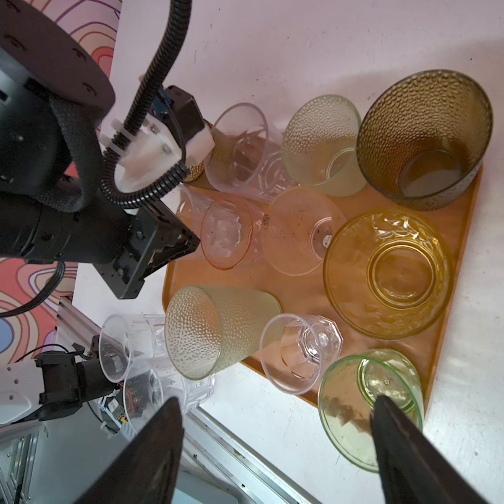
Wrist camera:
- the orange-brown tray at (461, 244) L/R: right
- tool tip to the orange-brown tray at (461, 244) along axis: 152 mm
